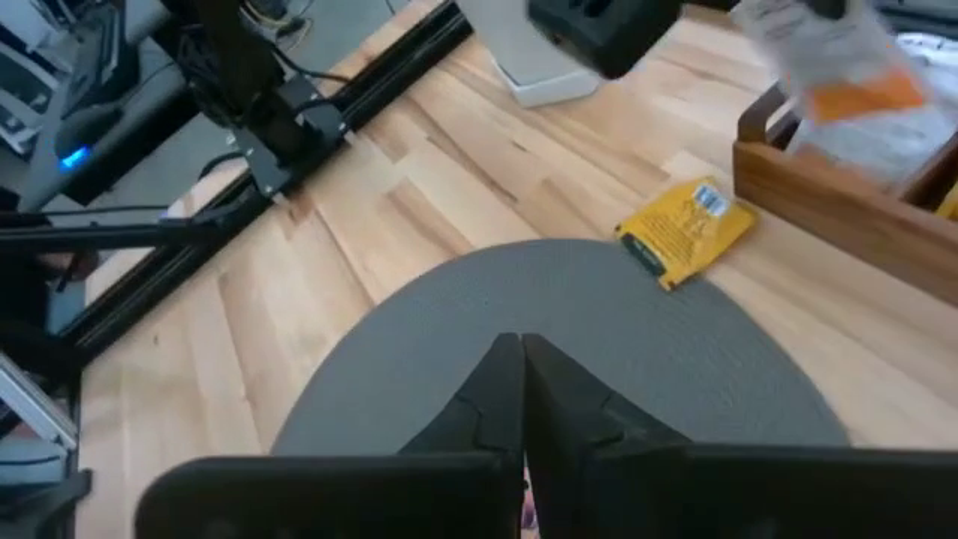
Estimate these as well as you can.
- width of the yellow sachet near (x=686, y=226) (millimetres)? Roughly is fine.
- 65 mm
